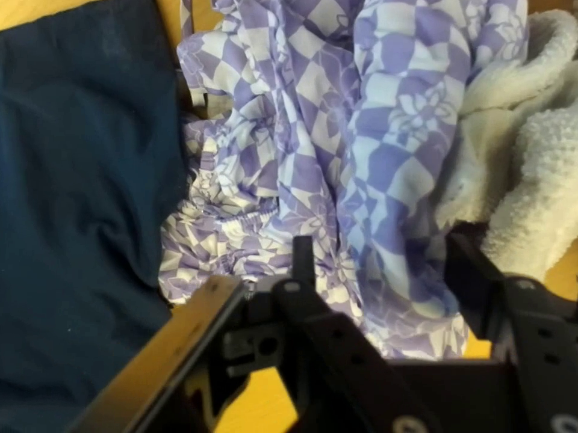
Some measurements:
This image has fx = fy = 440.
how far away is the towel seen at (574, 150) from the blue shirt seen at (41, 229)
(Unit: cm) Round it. The distance is about 32 centimeters.
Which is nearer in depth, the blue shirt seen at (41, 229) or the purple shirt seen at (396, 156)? Closer: the purple shirt
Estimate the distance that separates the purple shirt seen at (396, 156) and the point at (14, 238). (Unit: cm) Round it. 28 centimeters or so.
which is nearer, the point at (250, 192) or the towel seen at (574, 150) It looks like the towel seen at (574, 150) is nearer.
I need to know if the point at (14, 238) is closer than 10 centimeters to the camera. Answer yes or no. no
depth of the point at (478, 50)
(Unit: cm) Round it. Around 17 centimeters.
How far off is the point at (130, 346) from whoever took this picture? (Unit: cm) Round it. Estimated at 33 centimeters.
